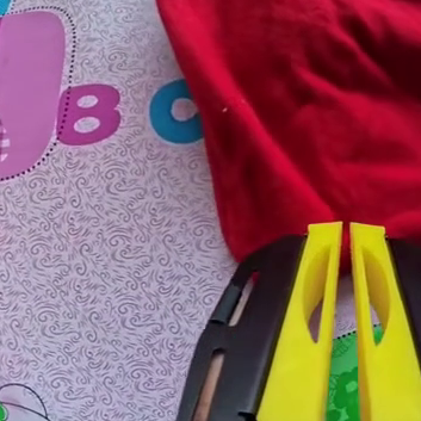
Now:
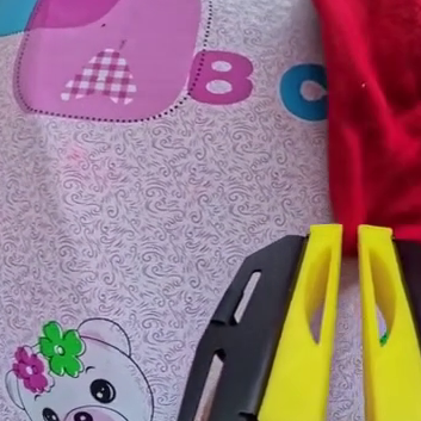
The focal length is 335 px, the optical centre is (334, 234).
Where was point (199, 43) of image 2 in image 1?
[65, 80]
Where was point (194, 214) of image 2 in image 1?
[79, 265]
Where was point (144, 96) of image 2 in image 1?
[18, 148]
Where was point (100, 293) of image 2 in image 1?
[7, 360]
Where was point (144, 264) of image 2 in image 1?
[42, 324]
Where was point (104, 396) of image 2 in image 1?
out of view
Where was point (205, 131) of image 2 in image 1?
[78, 176]
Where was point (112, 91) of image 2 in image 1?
out of view
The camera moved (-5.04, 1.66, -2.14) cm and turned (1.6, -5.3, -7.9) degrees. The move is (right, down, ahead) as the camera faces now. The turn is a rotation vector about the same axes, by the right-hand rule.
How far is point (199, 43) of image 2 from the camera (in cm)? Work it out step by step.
In image 1: (65, 80)
Lens distortion: too large to triangulate
Estimated depth ≈ 20.5 cm
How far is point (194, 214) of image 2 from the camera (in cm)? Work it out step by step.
In image 1: (79, 265)
Lens distortion: too large to triangulate
Estimated depth ≈ 20.1 cm
